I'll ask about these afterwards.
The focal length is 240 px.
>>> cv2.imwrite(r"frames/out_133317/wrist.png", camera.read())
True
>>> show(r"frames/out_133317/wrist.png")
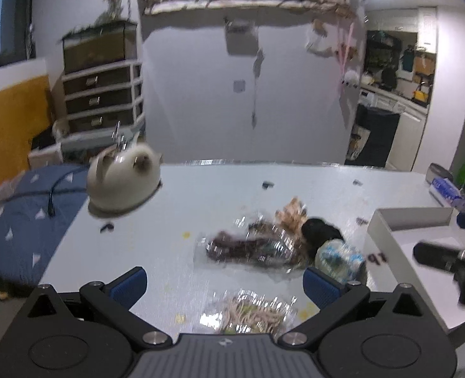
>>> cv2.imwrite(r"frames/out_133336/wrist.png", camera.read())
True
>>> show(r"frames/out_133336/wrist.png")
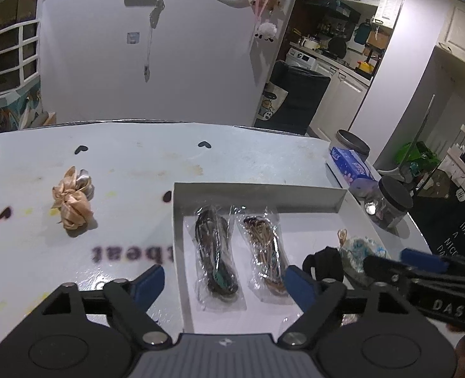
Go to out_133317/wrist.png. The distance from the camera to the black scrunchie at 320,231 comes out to 33.5 centimeters.
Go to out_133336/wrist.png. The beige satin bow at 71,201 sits 26.6 centimeters from the camera.
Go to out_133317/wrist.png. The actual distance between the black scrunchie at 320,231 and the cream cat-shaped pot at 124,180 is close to 35.4 centimeters.
